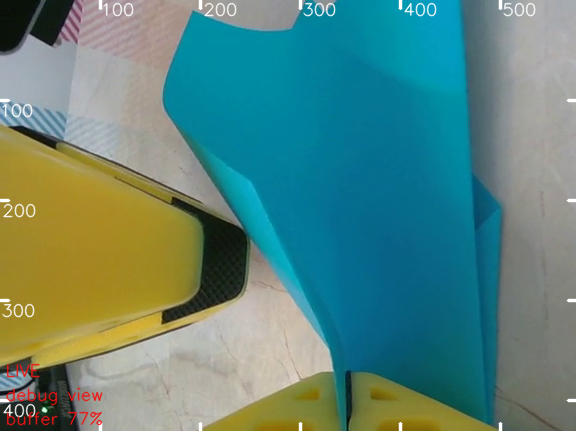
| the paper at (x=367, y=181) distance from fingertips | 4.9 cm |
